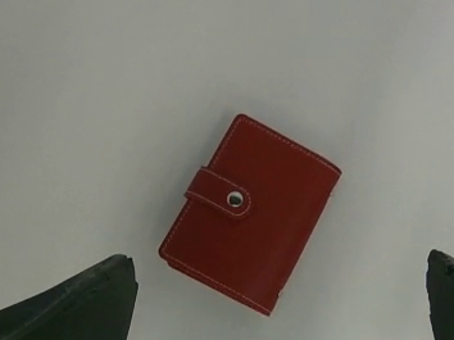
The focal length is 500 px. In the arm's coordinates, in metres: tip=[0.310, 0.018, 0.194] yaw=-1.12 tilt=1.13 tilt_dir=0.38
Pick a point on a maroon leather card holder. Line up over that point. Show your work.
Maroon leather card holder: at (237, 236)
Where the gripper would land: (241, 299)
Error right in the picture ≈ -0.003 m
Error up in the picture ≈ 0.037 m
Picture right, in the arm's axes = (cos(yaw), sin(yaw)) = (cos(-1.12), sin(-1.12)) = (0.436, -0.900)
Picture up, in the arm's axes = (-sin(yaw), cos(yaw)) = (0.900, 0.436)
Move = error right · picture right + error up · picture up = -0.003 · (0.436, -0.900) + 0.037 · (0.900, 0.436) = (0.032, 0.019) m
Target = tip + move = (0.310, 0.018) + (0.032, 0.019) = (0.342, 0.037) m
Length of the move = √(0.032² + 0.019²) = 0.037 m
Lined up already (within 0.02 m)? 0.037 ≥ 0.02, so no
